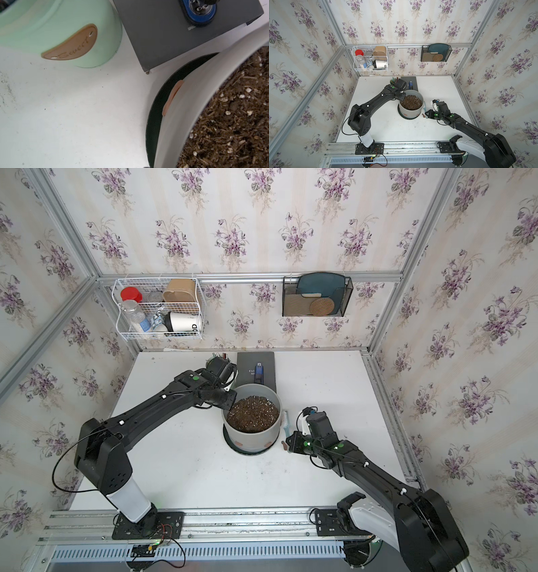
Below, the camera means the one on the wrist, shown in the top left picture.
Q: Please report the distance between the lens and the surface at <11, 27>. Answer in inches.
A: 4.2
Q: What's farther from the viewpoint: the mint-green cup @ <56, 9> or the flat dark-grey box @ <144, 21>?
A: flat dark-grey box
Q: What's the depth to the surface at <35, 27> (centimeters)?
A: 11.7
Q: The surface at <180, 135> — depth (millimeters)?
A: 63
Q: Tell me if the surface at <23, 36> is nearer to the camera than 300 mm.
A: yes
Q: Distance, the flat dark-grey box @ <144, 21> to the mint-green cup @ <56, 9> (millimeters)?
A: 109
